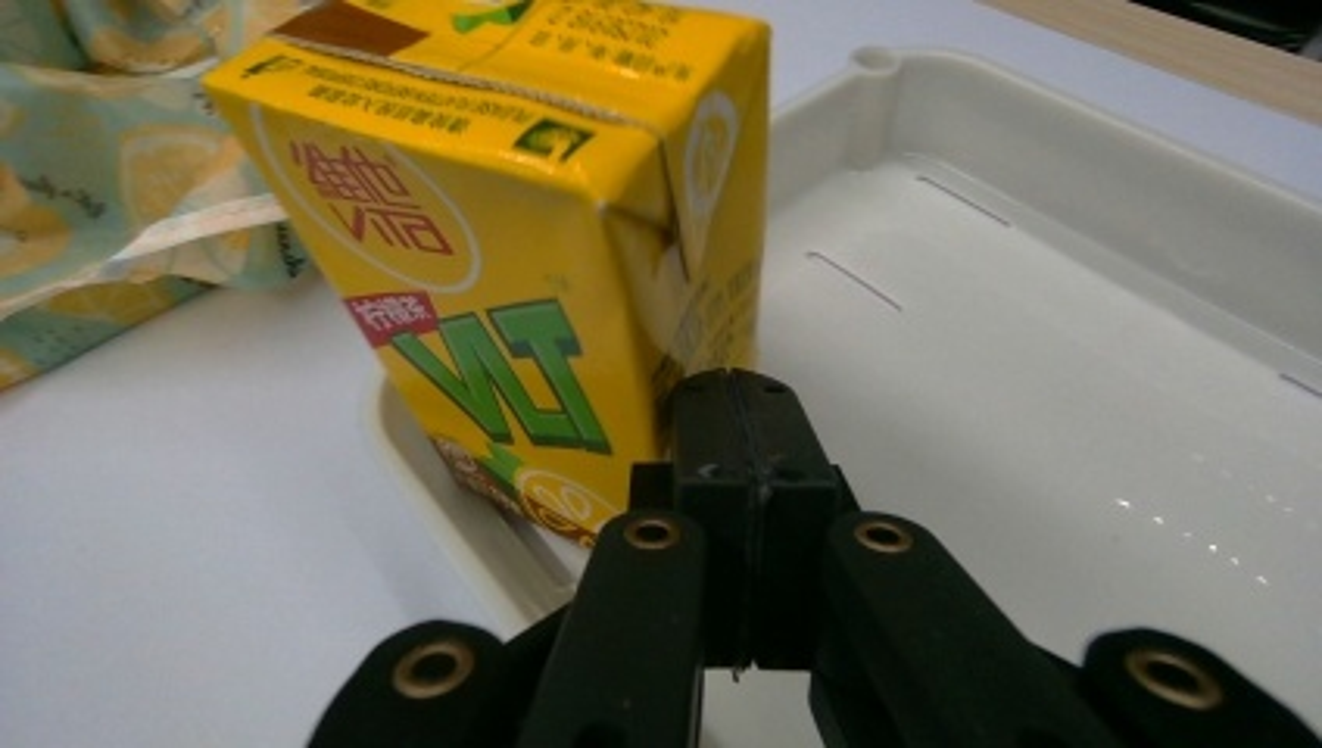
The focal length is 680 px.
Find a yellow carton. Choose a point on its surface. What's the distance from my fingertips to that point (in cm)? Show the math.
Where the fingertips would meet: at (713, 413), depth ~ 11.2 cm
Yellow carton: at (506, 148), depth ~ 7.5 cm
Ahead = object depth - fingertip depth = 7.5 - 11.2 = -3.7 cm
Right of the fingertips ~ -2.6 cm
Down from the fingertips ~ -3.2 cm
Straight-line distance = sqrt(ahead**2 + right**2 + down**2) = sqrt((-3.7)**2 + (-2.6)**2 + (-3.2)**2) = 5.5 cm
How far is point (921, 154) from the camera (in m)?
0.241
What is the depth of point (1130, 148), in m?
0.190
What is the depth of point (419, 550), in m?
0.163
